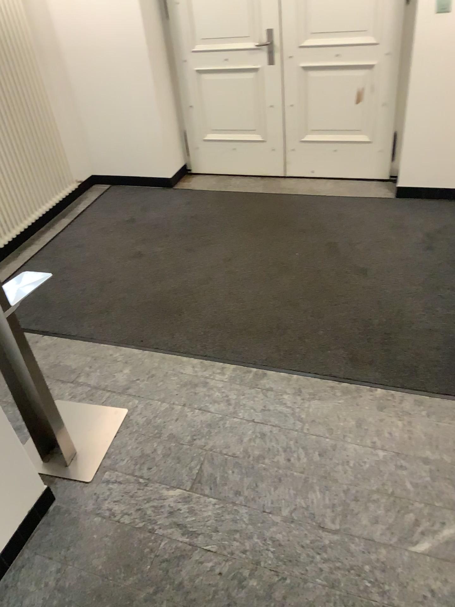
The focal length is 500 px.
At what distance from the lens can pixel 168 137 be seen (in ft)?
14.2

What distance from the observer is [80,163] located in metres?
4.47

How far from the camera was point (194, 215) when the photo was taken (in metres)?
3.98

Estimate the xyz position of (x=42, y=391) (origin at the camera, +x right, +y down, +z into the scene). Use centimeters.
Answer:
(-77, 40, 212)

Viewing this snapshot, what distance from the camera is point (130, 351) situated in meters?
2.77

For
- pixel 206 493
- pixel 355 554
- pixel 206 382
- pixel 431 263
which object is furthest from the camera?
pixel 431 263

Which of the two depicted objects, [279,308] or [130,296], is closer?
[279,308]

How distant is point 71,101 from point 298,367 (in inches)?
120

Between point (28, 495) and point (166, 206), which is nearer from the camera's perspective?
point (28, 495)

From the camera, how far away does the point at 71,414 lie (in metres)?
2.42

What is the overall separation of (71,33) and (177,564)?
3818 mm

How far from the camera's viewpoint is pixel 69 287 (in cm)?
334

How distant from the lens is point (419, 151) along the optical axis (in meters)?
3.60

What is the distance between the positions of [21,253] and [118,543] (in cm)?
249

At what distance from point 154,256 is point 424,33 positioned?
2278 mm

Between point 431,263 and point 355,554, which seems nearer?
point 355,554

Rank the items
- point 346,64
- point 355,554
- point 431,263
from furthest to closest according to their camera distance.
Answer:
point 346,64 → point 431,263 → point 355,554

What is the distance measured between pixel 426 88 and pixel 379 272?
4.33ft

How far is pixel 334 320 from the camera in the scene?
280 centimetres

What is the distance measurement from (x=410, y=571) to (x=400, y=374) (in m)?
0.92

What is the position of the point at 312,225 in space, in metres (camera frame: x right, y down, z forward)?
(0.63, -0.52, 3.68)

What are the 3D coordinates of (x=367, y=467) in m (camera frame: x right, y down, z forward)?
(0.57, 0.69, 2.05)

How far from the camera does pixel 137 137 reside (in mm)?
4297
